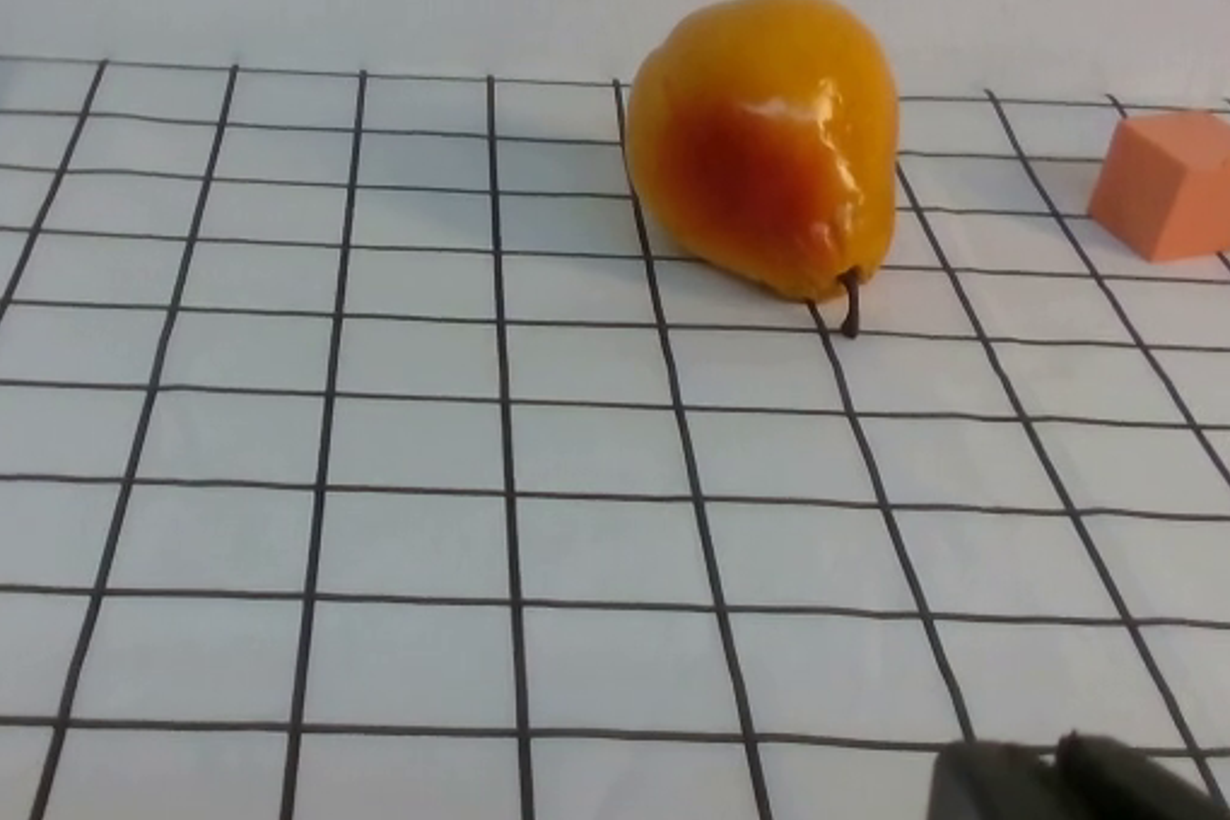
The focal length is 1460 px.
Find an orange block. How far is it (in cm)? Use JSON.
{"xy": [1173, 182], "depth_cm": 48.2}
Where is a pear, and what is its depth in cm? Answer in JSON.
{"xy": [770, 143], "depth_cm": 42.7}
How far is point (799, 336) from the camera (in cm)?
45.1
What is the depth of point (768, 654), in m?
0.34
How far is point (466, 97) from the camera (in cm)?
56.2
